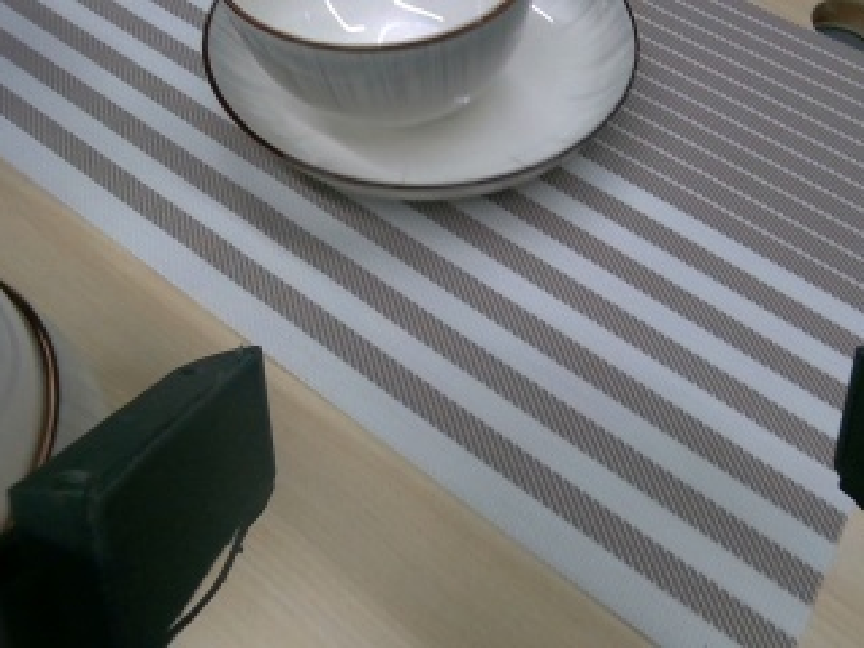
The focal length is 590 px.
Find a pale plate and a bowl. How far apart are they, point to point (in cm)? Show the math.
Pale plate: pixel (471, 155), depth ≈ 24.9 cm
Bowl: pixel (390, 60), depth ≈ 20.5 cm
Difference across the image ≈ 3.3 cm
Depth difference = 24.9 − 20.5 = 4.4 cm
Total distance = √(difference across the image² + depth difference²) = √(3.3² + 4.4²) = 5.5 cm
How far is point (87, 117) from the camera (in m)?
0.259
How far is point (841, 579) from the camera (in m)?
0.187
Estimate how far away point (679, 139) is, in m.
0.270
